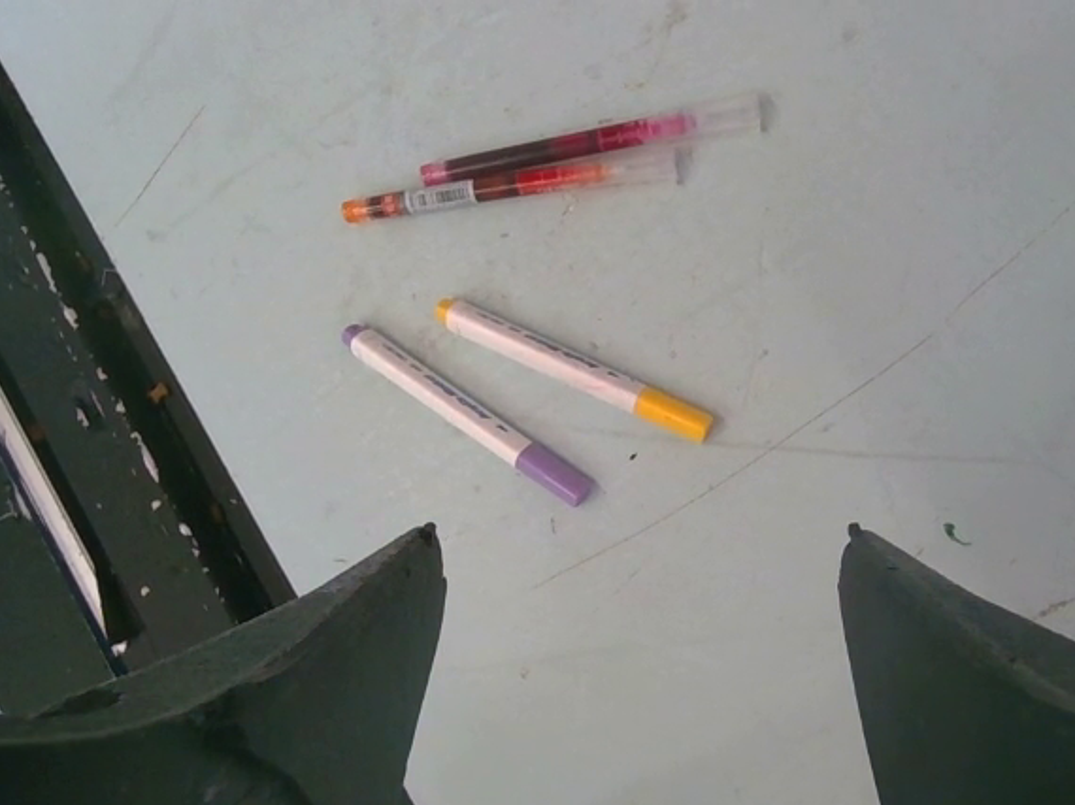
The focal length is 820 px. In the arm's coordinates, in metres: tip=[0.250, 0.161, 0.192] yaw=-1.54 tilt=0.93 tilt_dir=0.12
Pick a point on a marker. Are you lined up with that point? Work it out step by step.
Marker: at (532, 460)
Spot straight below the gripper: (696, 507)
Error right in the picture ≈ -0.065 m
Error up in the picture ≈ 0.019 m
Picture right, in the arm's axes = (cos(yaw), sin(yaw)) = (cos(-1.54), sin(-1.54)) = (0.031, -1.000)
Picture up, in the arm's axes = (-sin(yaw), cos(yaw)) = (1.000, 0.031)
Move = error right · picture right + error up · picture up = -0.065 · (0.031, -1.000) + 0.019 · (1.000, 0.031) = (0.017, 0.066) m
Target = tip + move = (0.250, 0.161) + (0.017, 0.066) = (0.267, 0.227) m
Length of the move = √(0.017² + 0.066²) = 0.068 m
Lined up (within 0.02 m)? 0.068 ≥ 0.02, so no
